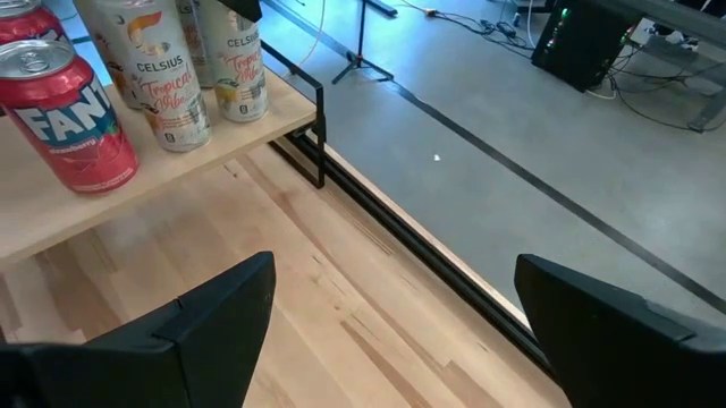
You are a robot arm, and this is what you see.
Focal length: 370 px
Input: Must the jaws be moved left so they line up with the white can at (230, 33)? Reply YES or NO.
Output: YES
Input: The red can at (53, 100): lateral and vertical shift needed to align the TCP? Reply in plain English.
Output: Shift 23.8 cm left and 3.4 cm up.
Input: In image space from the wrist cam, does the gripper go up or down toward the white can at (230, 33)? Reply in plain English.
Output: Shift up, then it points at the white can at (230, 33).
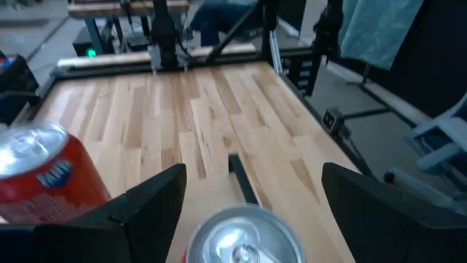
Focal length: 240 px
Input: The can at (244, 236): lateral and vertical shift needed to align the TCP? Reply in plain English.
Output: Shift 0.6 cm left and 3.2 cm down.
